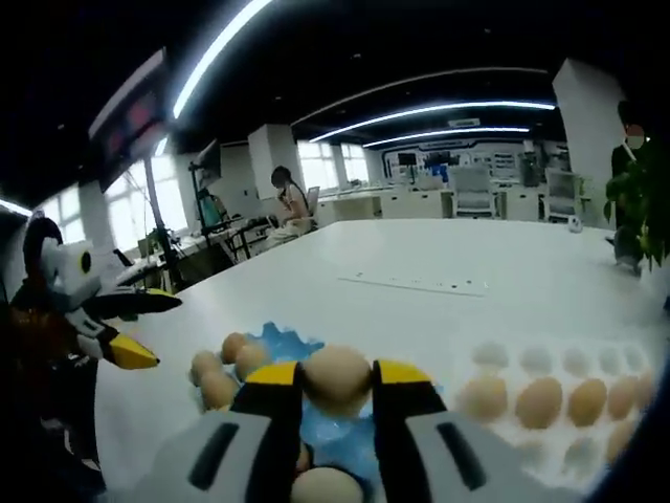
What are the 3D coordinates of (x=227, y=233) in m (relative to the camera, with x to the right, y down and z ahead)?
(-1.077, -0.253, 1.948)

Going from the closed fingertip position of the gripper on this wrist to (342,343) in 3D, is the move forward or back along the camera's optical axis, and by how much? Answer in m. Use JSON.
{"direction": "forward", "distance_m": 0.142}

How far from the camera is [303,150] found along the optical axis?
521.7 cm

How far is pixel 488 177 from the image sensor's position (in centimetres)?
174.7

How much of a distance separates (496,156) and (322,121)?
495.2 centimetres

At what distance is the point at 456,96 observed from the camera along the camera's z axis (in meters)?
2.991

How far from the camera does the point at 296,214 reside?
7.610 feet

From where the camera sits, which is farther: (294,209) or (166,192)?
(166,192)

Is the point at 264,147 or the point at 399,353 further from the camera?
the point at 264,147

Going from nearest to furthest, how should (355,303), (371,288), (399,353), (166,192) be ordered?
(399,353), (355,303), (371,288), (166,192)

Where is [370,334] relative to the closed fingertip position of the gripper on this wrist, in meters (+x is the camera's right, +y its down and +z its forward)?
(0.031, 0.045, 0.150)

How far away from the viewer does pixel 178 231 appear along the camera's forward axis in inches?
136.76

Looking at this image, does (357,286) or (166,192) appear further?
(166,192)

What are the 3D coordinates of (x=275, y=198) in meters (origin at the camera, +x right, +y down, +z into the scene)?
(-1.204, -1.173, 4.036)

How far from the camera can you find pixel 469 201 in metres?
1.966

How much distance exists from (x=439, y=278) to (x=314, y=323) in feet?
0.790

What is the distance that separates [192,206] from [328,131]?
12.222 ft

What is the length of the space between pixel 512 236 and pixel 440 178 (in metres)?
2.037

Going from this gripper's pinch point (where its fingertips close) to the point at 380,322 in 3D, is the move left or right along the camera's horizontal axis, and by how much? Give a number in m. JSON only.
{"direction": "right", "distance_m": 0.049}

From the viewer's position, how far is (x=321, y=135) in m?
5.103

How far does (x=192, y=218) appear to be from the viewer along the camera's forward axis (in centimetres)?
370.2

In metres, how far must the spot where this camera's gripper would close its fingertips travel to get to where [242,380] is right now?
0.138

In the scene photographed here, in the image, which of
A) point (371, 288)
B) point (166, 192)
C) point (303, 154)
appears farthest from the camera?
point (303, 154)

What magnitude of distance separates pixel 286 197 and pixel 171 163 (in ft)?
10.360

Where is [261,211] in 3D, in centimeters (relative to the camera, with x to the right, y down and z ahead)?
(-166.5, -103.9, 449.2)

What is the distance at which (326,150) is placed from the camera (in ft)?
18.905

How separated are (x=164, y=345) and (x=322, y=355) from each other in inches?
14.88
